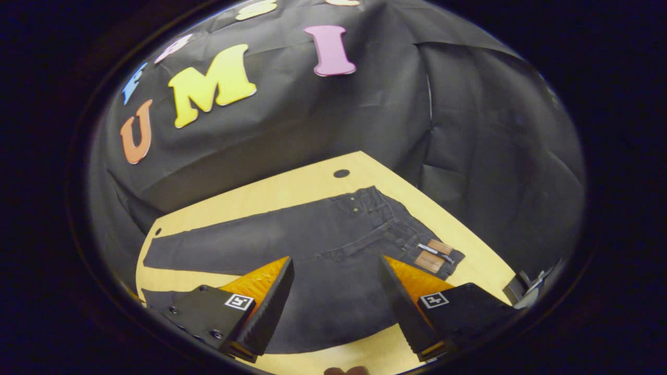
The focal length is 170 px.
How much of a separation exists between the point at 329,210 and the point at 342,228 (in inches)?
3.02

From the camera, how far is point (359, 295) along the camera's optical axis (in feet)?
0.645

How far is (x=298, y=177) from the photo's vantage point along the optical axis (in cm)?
59.2

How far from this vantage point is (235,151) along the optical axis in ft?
1.686

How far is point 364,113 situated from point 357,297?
0.683 metres

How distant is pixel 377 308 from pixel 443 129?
871 millimetres

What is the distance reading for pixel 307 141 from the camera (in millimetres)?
610

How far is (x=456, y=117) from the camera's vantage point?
22.23 inches

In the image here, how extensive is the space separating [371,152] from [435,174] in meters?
0.428

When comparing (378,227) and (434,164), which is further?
(434,164)

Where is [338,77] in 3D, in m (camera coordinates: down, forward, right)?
(-0.474, 0.474, 0.015)

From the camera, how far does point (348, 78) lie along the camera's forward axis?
1.603ft

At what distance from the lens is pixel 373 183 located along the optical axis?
46.8cm

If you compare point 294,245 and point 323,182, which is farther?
point 323,182

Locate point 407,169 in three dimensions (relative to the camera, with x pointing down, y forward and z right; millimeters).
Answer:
(-137, 822, 389)

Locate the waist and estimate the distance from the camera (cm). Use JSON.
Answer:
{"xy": [411, 234], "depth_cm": 27.0}

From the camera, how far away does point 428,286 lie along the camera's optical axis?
78mm

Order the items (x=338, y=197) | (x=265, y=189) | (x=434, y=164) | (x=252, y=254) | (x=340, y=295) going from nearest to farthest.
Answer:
(x=340, y=295), (x=252, y=254), (x=338, y=197), (x=265, y=189), (x=434, y=164)
